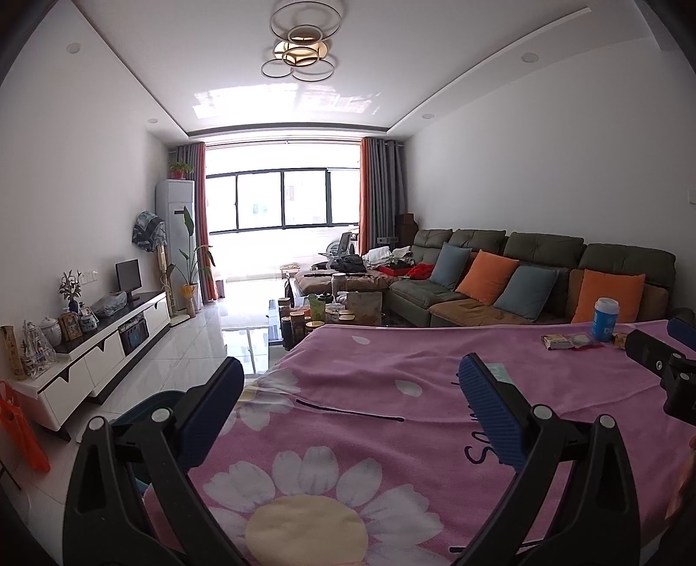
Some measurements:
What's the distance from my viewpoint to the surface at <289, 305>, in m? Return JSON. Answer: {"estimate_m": 1.415}
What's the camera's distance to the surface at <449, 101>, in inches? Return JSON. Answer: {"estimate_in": 87.1}
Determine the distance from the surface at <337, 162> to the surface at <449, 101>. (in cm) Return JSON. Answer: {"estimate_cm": 279.1}
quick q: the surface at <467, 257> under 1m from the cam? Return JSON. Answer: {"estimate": false}
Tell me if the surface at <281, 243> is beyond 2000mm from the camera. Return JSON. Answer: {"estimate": true}
